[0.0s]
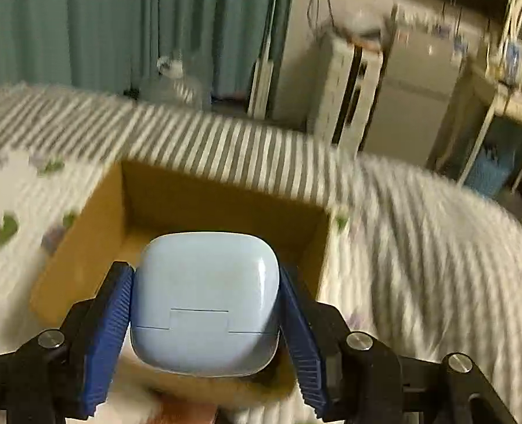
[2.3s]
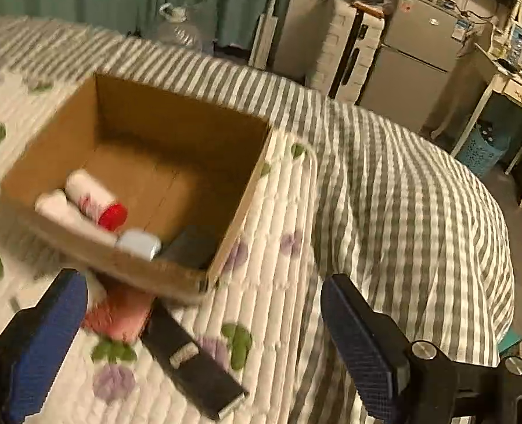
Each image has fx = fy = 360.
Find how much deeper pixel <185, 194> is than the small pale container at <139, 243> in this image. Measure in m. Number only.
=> 0.08
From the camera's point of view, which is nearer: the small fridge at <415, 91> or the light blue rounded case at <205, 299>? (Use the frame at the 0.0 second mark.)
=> light blue rounded case
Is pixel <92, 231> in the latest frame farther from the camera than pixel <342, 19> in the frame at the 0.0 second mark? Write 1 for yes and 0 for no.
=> 0
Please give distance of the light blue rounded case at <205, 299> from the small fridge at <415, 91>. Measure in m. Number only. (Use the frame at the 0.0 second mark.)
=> 1.82
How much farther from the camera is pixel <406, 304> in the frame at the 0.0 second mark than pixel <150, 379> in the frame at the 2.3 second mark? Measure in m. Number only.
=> 0.06
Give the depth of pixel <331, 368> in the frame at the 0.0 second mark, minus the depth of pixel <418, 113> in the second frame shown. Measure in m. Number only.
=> -1.70
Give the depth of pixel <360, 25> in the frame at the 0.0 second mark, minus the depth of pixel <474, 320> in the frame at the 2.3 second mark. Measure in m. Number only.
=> 1.23
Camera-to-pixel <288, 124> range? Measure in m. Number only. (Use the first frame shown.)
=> 2.22
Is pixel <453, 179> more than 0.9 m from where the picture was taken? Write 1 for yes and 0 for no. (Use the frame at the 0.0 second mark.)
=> 1
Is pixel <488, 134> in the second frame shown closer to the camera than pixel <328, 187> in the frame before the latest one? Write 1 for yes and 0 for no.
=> 0
